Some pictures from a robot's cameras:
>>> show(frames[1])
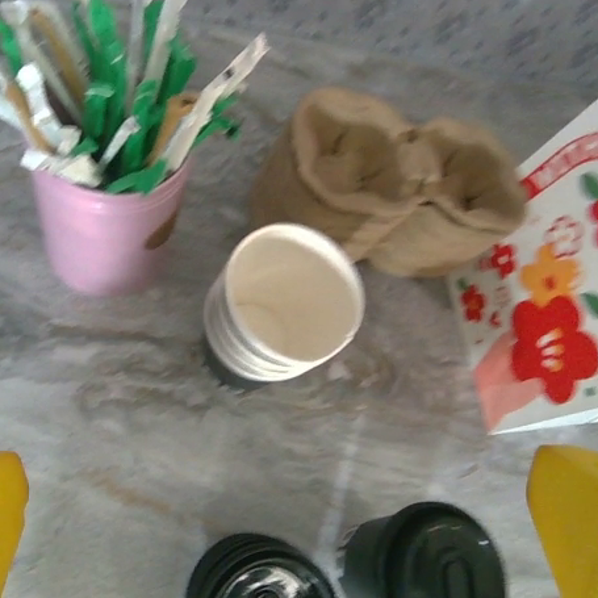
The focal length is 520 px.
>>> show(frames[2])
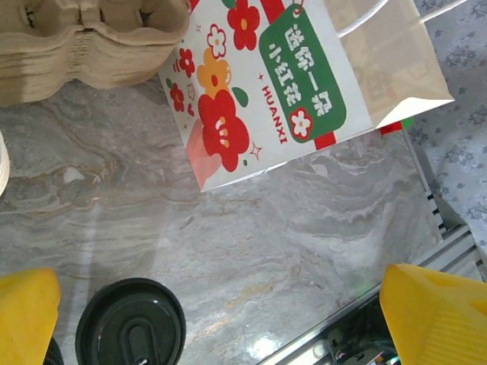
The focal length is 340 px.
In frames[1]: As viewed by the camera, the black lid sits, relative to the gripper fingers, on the right.
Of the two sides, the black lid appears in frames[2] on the left.
